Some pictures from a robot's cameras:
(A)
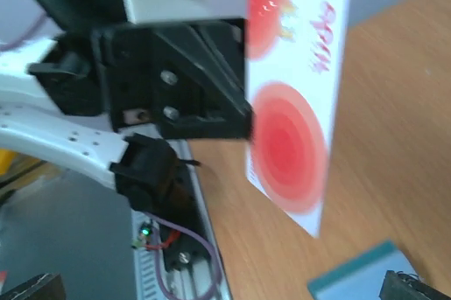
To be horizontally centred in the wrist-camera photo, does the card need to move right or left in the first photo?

Left.

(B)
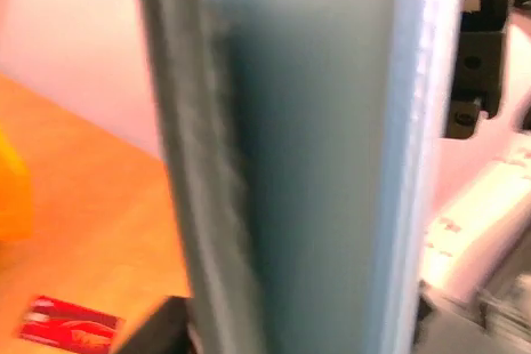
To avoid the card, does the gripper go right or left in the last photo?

Right.

